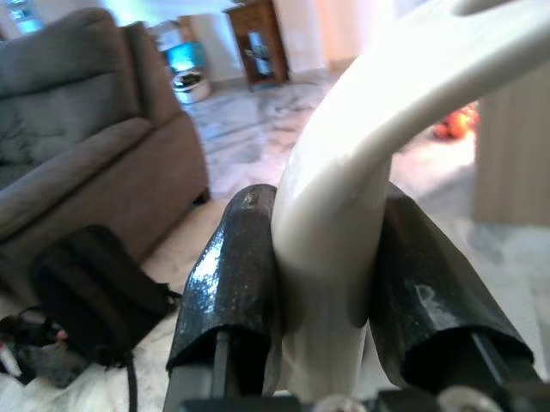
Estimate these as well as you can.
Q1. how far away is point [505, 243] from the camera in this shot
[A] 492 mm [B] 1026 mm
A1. B

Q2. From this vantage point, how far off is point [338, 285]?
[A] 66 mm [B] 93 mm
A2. A

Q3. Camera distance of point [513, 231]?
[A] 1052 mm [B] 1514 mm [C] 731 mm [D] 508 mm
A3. A

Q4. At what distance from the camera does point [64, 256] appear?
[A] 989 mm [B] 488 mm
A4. A

